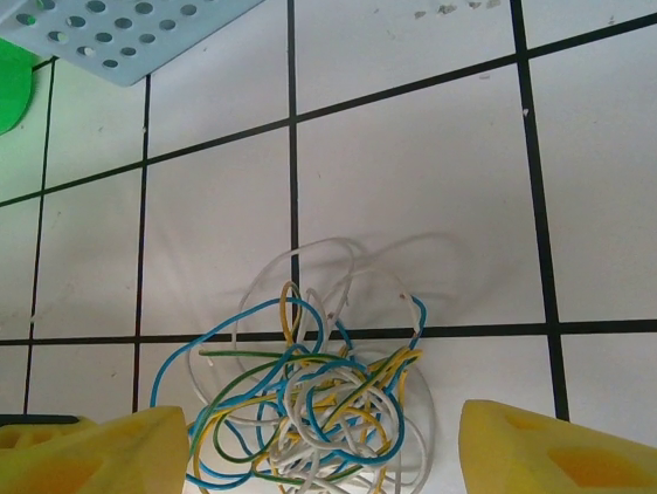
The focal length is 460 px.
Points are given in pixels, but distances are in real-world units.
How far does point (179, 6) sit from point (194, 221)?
0.106 meters

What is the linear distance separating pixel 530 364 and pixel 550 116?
0.087 meters

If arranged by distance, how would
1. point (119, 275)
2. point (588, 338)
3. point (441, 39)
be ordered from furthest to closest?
point (119, 275)
point (441, 39)
point (588, 338)

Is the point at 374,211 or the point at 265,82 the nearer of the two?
the point at 374,211

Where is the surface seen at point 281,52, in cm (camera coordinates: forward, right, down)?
(22.8, -2.3, -9.6)

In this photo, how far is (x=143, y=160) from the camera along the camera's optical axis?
0.263m

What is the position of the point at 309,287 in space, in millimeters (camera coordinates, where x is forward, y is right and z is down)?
(200, -8, 18)

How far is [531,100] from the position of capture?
0.171 metres

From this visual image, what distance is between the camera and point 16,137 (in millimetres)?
331

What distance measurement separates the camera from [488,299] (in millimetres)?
166

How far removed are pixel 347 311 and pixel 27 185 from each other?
0.862 feet

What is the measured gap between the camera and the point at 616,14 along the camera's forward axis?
0.163 m

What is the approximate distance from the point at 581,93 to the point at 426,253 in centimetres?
7.7

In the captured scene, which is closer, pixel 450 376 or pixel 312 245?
pixel 450 376

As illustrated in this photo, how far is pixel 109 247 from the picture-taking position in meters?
0.265

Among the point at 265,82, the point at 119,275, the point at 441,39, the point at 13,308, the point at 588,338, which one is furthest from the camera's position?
the point at 13,308

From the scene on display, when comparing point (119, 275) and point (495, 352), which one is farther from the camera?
point (119, 275)

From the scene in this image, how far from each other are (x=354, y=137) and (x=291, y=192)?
0.038m

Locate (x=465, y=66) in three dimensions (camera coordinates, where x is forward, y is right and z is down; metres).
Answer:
(0.184, 0.054, -0.071)

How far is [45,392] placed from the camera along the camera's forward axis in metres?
0.272

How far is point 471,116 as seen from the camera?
0.180 metres

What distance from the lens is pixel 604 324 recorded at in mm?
149
